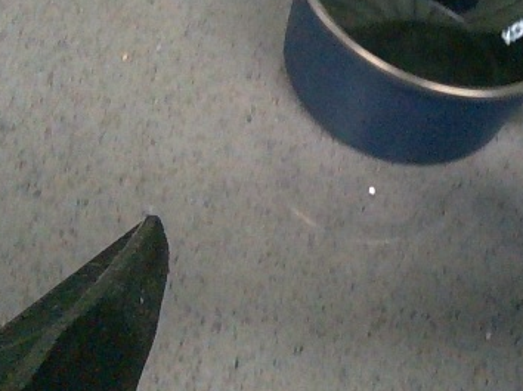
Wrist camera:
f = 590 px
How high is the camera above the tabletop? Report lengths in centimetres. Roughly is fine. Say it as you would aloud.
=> Twenty-eight centimetres
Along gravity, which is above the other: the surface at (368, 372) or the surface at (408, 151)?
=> The surface at (408, 151)
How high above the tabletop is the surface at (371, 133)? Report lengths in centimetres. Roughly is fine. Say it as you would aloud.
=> Three centimetres
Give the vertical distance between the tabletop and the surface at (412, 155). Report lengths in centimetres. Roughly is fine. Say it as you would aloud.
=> Two centimetres
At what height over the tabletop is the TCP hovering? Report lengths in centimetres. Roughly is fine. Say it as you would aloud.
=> Nineteen centimetres
